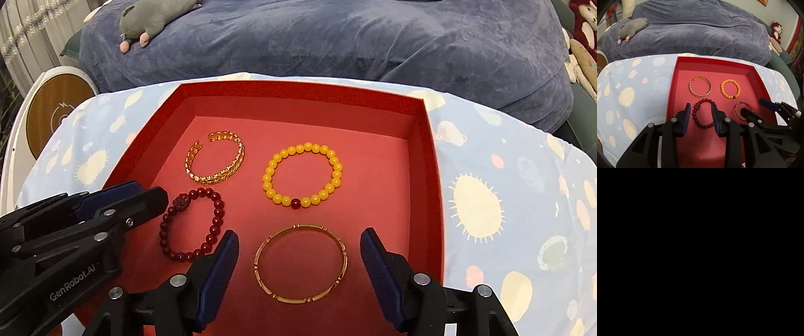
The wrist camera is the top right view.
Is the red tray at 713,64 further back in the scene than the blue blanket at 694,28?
no
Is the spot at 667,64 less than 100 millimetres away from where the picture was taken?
no
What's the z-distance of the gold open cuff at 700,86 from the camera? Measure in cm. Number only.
19.7
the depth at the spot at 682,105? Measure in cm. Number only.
16.2
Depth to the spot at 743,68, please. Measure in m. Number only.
0.226
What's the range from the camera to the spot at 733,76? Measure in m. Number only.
0.236
